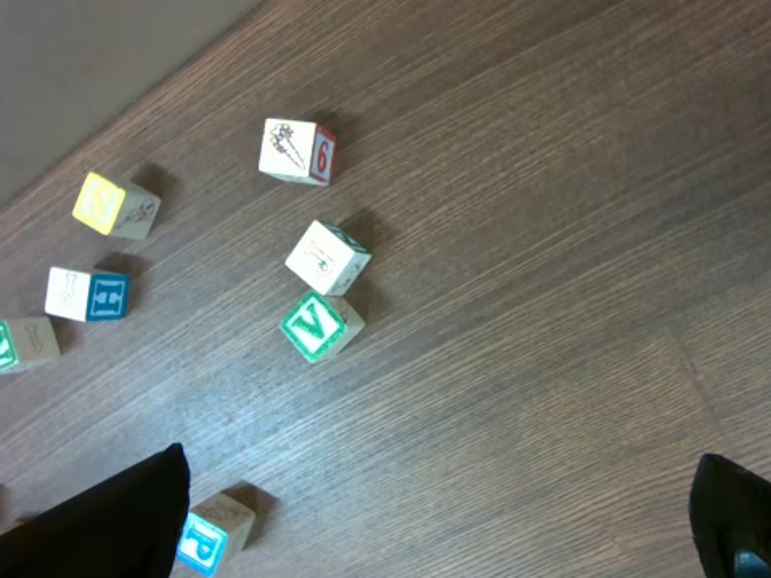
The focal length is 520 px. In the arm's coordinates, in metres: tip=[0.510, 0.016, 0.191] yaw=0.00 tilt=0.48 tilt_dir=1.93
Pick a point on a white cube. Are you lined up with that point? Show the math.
White cube: pixel (296, 150)
Going straight down, the gripper lands at: (506, 358)
Offset right in the picture: about -0.111 m
Offset up in the picture: about 0.112 m
Picture right, in the arm's axes = (cos(yaw), sin(yaw)) = (cos(0.00), sin(0.00)) = (1.000, 0.000)
Picture up, in the arm's axes = (-sin(yaw), cos(yaw)) = (0.000, 1.000)
Move = offset right * picture right + offset up * picture up = -0.111 * (1.000, 0.000) + 0.112 * (0.000, 1.000) = (-0.111, 0.112) m
New position = tip + move = (0.510, 0.016) + (-0.111, 0.112) = (0.399, 0.128) m
Distance to move = sqrt((-0.111)^2 + 0.112^2) = 0.158 m
Lined up (within 0.02 m)? 0.158 >= 0.02, so no
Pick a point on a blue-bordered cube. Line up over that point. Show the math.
Blue-bordered cube: pixel (85, 296)
Going straight down, the gripper lands at: (506, 358)
Offset right in the picture: about -0.248 m
Offset up in the picture: about 0.032 m
Picture right, in the arm's axes = (cos(yaw), sin(yaw)) = (cos(0.00), sin(0.00)) = (1.000, 0.000)
Picture up, in the arm's axes = (-sin(yaw), cos(yaw)) = (0.000, 1.000)
Move = offset right * picture right + offset up * picture up = -0.248 * (1.000, 0.000) + 0.032 * (0.000, 1.000) = (-0.248, 0.032) m
New position = tip + move = (0.510, 0.016) + (-0.248, 0.032) = (0.262, 0.048) m
Distance to move = sqrt((-0.248)^2 + 0.032^2) = 0.250 m
Lined up already (within 0.02 m)? 0.250 >= 0.02, so no
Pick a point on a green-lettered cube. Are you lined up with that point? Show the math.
Green-lettered cube: pixel (322, 323)
Going straight down, the gripper lands at: (506, 358)
Offset right in the picture: about -0.096 m
Offset up in the picture: about 0.019 m
Picture right, in the arm's axes = (cos(yaw), sin(yaw)) = (cos(0.00), sin(0.00)) = (1.000, 0.000)
Picture up, in the arm's axes = (-sin(yaw), cos(yaw)) = (0.000, 1.000)
Move = offset right * picture right + offset up * picture up = -0.096 * (1.000, 0.000) + 0.019 * (0.000, 1.000) = (-0.096, 0.019) m
New position = tip + move = (0.510, 0.016) + (-0.096, 0.019) = (0.414, 0.035) m
Distance to move = sqrt((-0.096)^2 + 0.019^2) = 0.098 m
Lined up (within 0.02 m)? 0.098 >= 0.02, so no
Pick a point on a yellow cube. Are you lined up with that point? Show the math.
Yellow cube: pixel (118, 207)
Going straight down, the gripper lands at: (506, 358)
Offset right in the picture: about -0.226 m
Offset up in the picture: about 0.085 m
Picture right, in the arm's axes = (cos(yaw), sin(yaw)) = (cos(0.00), sin(0.00)) = (1.000, 0.000)
Picture up, in the arm's axes = (-sin(yaw), cos(yaw)) = (0.000, 1.000)
Move = offset right * picture right + offset up * picture up = -0.226 * (1.000, 0.000) + 0.085 * (0.000, 1.000) = (-0.226, 0.085) m
New position = tip + move = (0.510, 0.016) + (-0.226, 0.085) = (0.284, 0.101) m
Distance to move = sqrt((-0.226)^2 + 0.085^2) = 0.241 m
Lined up (within 0.02 m)? 0.241 >= 0.02, so no
